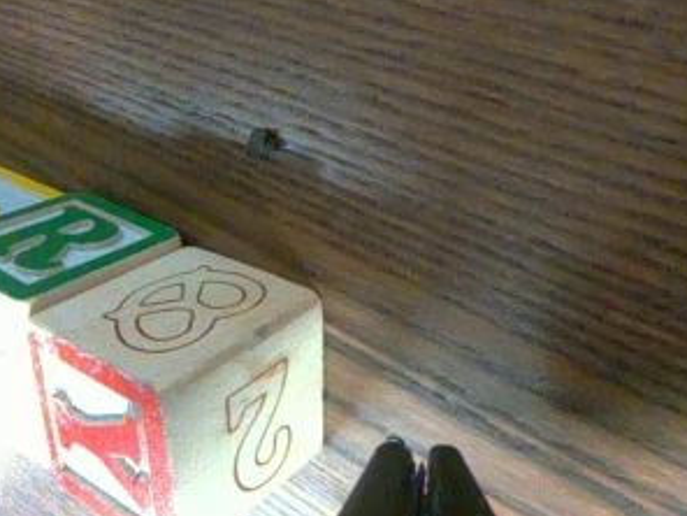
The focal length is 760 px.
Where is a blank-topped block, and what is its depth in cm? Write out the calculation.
Location: (179, 349)
Opposite edges: (53, 458), (321, 340)
Apparent span = √((321 - 53)² + (458 - 340)²) = 293 px
Actual span ≈ 4.2 cm
Distance = focal length · actual span / apparent span = 760 · 4.2 / 293 = 10.9 cm
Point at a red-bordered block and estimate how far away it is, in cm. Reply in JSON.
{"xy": [103, 407], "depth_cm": 9.9}
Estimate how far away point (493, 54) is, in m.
0.085
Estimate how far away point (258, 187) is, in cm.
11.4
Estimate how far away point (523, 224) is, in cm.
9.0
